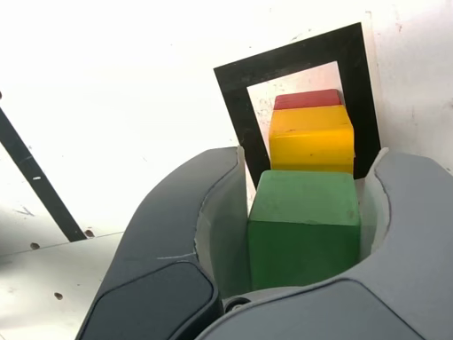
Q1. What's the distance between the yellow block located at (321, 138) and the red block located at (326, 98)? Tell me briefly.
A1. 0.064 meters or so.

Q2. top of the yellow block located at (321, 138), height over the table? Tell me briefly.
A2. It reaches 0.082 meters.

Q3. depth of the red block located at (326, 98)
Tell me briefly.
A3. Roughly 0.217 meters from the viewpoint.

